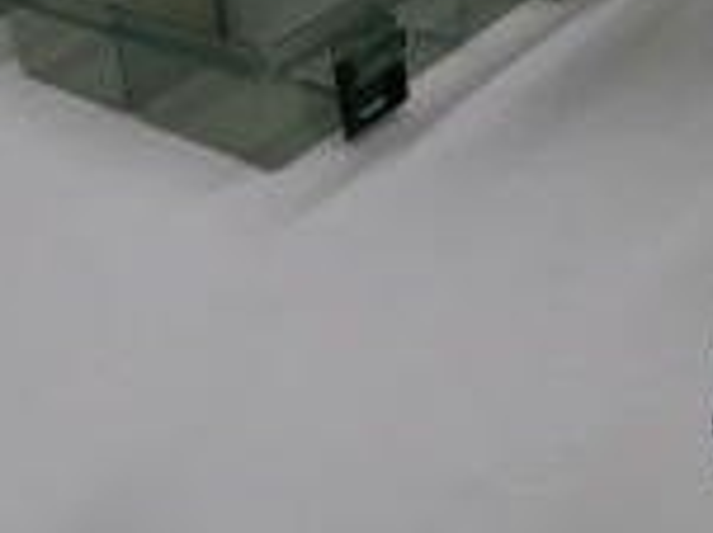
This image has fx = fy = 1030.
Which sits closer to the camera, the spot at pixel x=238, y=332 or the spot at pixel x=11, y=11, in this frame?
The spot at pixel x=238, y=332.
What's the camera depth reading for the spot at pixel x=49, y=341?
24.9 cm.
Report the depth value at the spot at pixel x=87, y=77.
34.2 cm.
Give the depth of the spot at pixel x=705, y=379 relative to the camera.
23.6 cm.
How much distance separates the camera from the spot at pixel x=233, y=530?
20.4 cm.
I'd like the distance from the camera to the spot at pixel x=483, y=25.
37.5 cm.
